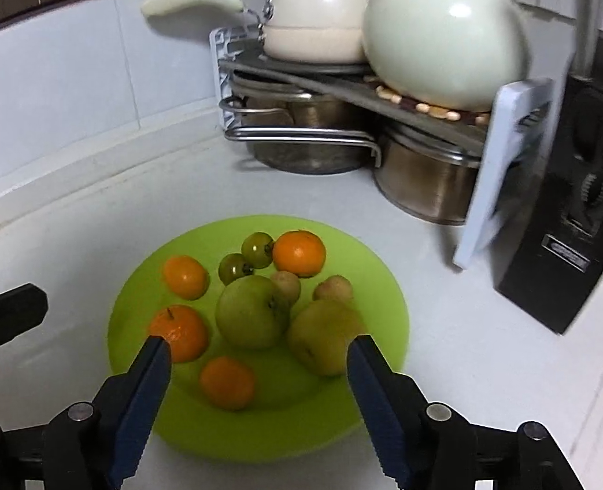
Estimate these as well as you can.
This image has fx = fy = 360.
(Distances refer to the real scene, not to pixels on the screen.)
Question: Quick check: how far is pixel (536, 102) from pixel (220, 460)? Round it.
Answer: 35 centimeters

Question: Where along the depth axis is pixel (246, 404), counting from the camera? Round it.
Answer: 20 centimeters

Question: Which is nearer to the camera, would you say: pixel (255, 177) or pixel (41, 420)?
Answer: pixel (41, 420)

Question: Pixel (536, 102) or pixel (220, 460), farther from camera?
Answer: pixel (536, 102)

